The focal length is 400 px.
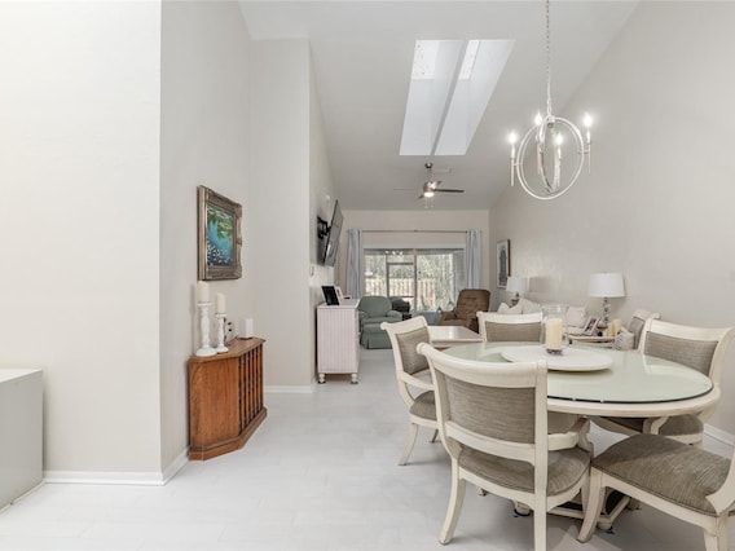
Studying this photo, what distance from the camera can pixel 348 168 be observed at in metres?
6.99

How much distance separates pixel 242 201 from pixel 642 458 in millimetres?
3542

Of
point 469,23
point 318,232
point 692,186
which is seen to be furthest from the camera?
point 318,232

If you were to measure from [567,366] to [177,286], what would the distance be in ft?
7.42

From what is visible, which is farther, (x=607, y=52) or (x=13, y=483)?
(x=607, y=52)

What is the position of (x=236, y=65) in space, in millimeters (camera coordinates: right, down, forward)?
(-1223, -1952, 3685)

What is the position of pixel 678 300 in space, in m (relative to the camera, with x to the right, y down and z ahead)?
(2.70, 0.22, 3.49)

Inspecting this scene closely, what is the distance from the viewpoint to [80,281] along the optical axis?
2.28 meters

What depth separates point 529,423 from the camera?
1.48m

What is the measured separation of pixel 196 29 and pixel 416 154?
4.33 meters

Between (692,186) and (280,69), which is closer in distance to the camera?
(692,186)

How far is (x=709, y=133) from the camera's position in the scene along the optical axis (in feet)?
10.5

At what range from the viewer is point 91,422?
228 centimetres

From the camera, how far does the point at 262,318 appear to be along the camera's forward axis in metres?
4.13

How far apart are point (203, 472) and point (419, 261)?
709 cm

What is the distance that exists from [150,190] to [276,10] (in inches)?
104

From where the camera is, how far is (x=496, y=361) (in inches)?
84.5

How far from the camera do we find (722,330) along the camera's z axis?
82.5 inches

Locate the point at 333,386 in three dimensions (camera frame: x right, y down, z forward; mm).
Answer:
(-385, 1232, 4428)

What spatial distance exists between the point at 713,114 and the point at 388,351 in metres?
4.78

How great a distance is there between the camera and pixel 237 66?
373 cm

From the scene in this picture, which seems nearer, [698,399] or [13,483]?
[698,399]

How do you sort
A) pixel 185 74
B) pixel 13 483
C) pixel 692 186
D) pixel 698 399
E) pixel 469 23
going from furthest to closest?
pixel 469 23 > pixel 692 186 > pixel 185 74 > pixel 13 483 > pixel 698 399
